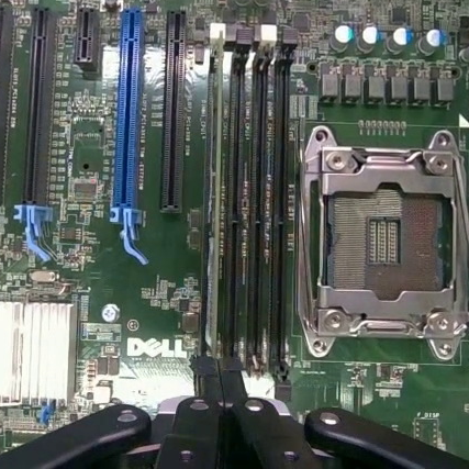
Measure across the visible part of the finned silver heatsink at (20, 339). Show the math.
True size ≈ 4.1 cm
Endpoints: (19, 401), (22, 303)
Size in the image = √((22 - 19)² + (401 - 303)²) = 98 px
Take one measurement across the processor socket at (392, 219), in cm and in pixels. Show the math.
True size ≈ 8.2 cm
Endpoints: (389, 336), (394, 149)
Size in the image = √((394 - 389)² + (336 - 149)²) = 187 px
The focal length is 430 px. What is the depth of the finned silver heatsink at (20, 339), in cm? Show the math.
Distance = focal length × true size / size in the image = 430 × 4.1 / 98 = 18.0 cm
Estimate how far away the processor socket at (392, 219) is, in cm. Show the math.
Distance = focal length × true size / size in the image = 430 × 8.2 / 187 = 18.9 cm
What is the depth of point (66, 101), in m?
0.200
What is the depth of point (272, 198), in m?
0.195
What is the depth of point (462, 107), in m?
0.198
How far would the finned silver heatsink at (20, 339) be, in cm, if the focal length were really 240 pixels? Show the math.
Distance = focal length × true size / size in the image = 240 × 4.1 / 98 = 10.0 cm
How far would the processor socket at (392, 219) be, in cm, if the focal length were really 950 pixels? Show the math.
Distance = focal length × true size / size in the image = 950 × 8.2 / 187 = 41.7 cm
